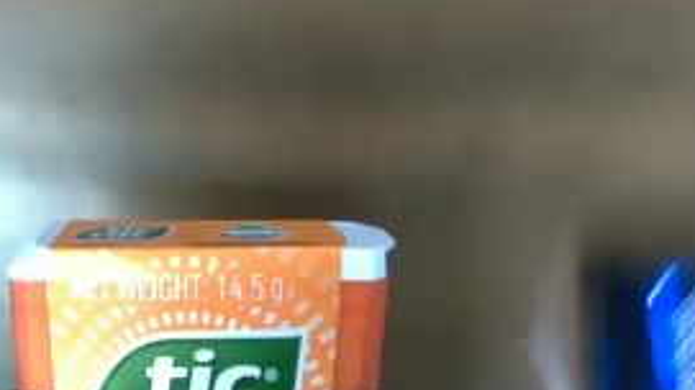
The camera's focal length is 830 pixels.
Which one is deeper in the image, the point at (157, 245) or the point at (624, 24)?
the point at (624, 24)
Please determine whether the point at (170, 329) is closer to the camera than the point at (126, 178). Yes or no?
yes
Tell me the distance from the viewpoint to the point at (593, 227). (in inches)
about 7.1 inches
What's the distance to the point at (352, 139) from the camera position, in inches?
about 6.6 inches
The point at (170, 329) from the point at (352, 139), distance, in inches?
about 4.0 inches
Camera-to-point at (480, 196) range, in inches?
about 6.9 inches
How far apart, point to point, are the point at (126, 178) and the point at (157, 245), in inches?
about 3.6 inches
